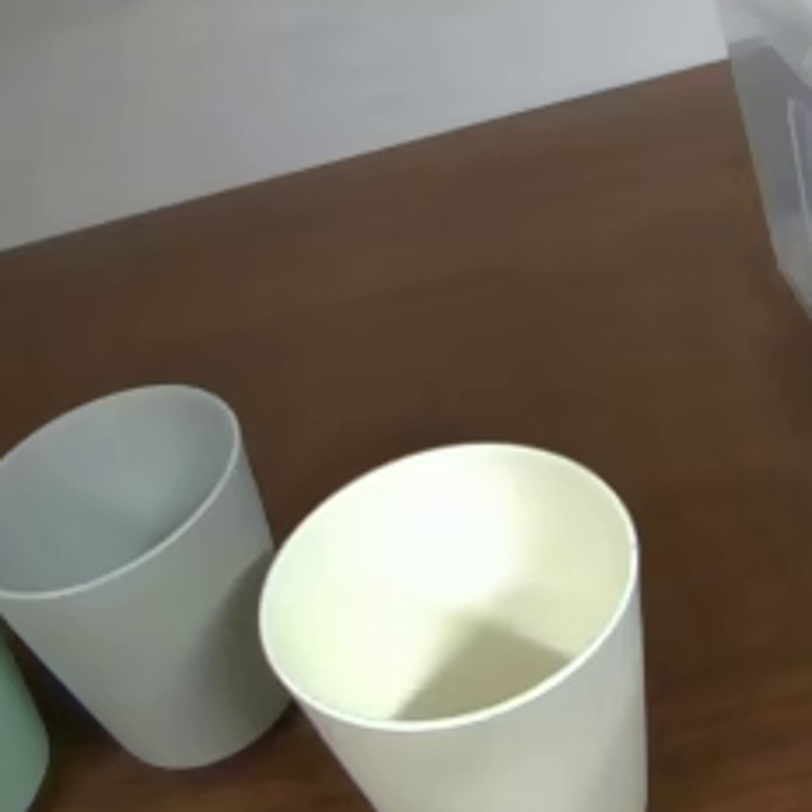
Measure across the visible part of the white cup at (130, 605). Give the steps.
Physical span ~ 10.2 cm
Edges: (74, 410), (178, 769)
Span in pixels = sqrt((178 - 74)**2 + (769 - 410)**2) = 374 px
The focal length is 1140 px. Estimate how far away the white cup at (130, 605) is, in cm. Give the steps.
Depth = focal length * physical span / span in pixels = 1140 * 10.2 / 374 = 31.1 cm
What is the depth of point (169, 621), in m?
0.271
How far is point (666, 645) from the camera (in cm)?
30.3
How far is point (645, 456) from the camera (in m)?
0.366
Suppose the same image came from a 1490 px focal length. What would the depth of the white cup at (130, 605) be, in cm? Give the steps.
Depth = focal length * physical span / span in pixels = 1490 * 10.2 / 374 = 40.6 cm
